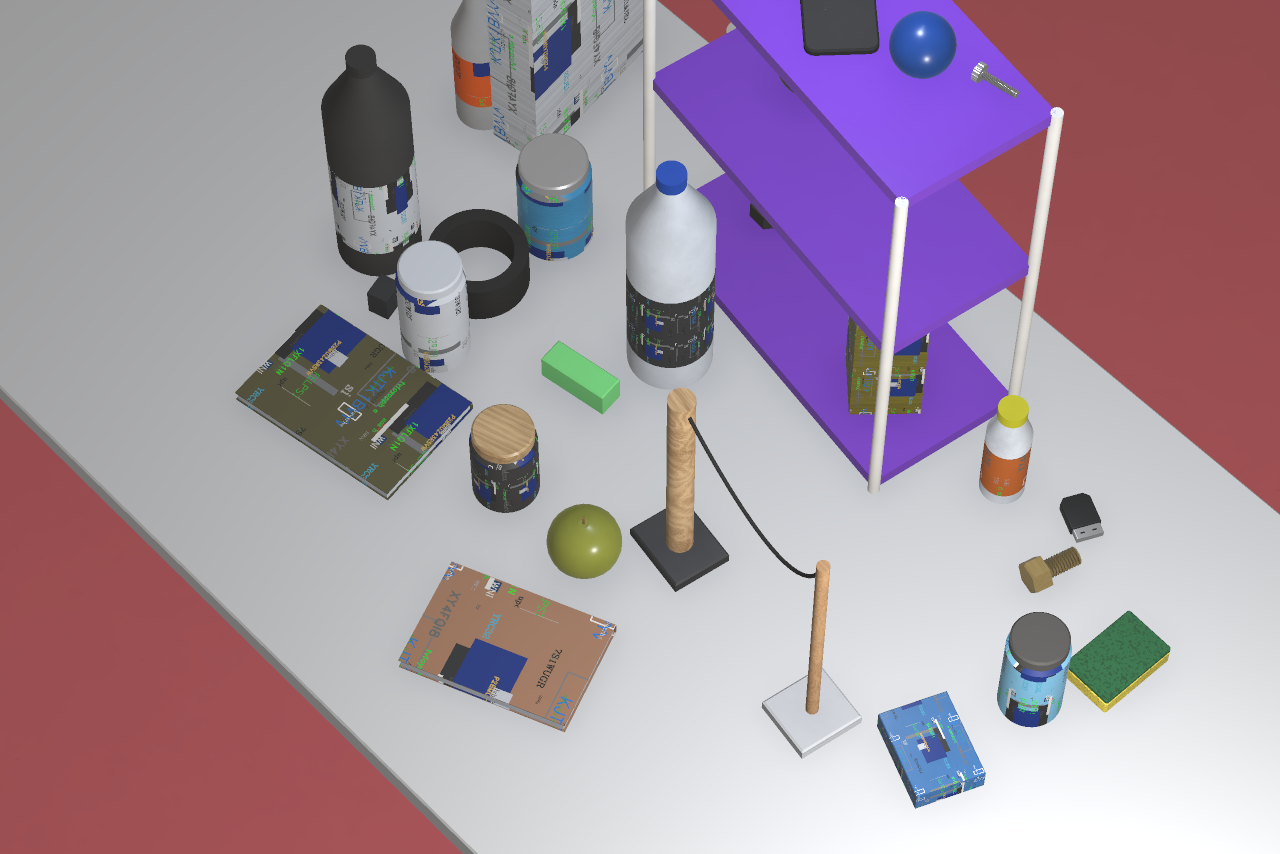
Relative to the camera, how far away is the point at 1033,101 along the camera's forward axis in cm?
338.3

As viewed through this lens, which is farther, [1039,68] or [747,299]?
[1039,68]

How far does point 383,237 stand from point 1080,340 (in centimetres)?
122.2

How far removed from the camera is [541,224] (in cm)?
382.6

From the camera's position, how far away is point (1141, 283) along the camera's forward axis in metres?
4.769

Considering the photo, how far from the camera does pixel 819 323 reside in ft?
12.547

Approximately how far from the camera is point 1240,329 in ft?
15.523

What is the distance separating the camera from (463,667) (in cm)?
361.3

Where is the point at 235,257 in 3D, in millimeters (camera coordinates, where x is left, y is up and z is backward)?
(419, 176, -3888)

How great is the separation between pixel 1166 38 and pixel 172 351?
1.706 metres

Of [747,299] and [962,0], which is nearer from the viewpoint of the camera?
[747,299]

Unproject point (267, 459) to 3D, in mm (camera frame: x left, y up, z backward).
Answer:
(373, -33, -3756)

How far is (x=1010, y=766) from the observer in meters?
3.571

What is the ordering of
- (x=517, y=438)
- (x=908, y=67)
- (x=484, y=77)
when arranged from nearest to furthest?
(x=908, y=67) → (x=517, y=438) → (x=484, y=77)

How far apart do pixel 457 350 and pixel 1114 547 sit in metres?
0.687

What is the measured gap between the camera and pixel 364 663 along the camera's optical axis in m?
3.632

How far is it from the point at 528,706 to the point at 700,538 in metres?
0.249
